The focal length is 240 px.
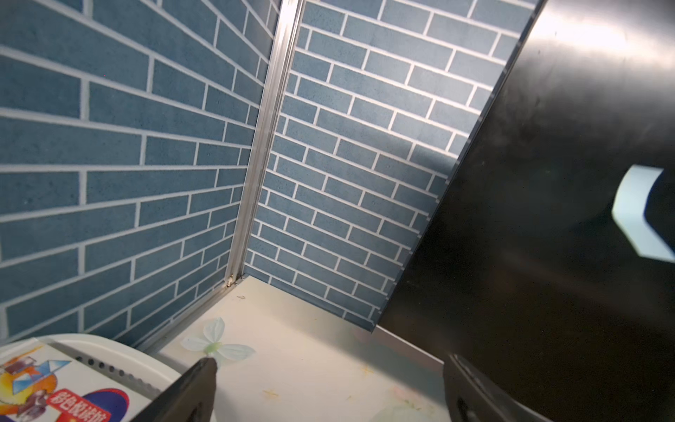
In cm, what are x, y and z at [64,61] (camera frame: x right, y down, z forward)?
(-23.3, -13.6, 20.8)

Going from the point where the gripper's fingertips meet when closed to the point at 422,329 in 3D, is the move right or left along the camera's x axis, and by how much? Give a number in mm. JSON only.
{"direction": "right", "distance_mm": 96}

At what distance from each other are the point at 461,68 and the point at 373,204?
0.294 metres

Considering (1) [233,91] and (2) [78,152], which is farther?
(1) [233,91]

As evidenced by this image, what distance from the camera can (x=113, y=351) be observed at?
0.256 metres

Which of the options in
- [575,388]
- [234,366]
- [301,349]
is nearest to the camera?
[575,388]

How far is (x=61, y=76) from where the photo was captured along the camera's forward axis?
0.687 ft

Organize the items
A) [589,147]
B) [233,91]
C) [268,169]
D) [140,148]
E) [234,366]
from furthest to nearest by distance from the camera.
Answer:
[268,169] → [233,91] → [234,366] → [140,148] → [589,147]

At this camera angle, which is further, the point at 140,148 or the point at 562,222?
the point at 140,148

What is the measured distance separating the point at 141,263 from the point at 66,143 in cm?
18.5

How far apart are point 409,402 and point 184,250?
48.7 cm

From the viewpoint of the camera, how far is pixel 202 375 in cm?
8.2

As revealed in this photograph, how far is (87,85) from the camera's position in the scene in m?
0.227

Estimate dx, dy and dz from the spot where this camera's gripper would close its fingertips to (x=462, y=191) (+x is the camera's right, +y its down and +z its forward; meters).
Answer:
(0.119, -0.078, 0.115)

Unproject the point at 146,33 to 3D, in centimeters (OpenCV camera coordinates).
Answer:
(-20.2, -19.8, 26.0)

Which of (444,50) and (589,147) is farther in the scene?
(444,50)

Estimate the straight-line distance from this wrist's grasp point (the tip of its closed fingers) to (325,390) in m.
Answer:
0.366

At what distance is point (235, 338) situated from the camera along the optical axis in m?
0.430

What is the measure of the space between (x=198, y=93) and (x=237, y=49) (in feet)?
0.372

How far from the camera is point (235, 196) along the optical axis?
0.541m

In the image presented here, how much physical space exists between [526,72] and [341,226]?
418mm

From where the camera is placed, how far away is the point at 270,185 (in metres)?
0.584

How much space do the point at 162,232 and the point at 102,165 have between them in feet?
0.446

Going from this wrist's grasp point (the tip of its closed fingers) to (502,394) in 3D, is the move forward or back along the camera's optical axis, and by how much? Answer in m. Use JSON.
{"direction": "back", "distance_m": 0.032}

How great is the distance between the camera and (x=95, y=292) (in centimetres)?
30.3

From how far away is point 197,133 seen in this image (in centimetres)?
37.4

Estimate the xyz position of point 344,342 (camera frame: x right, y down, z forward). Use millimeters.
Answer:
(32, 237, 511)
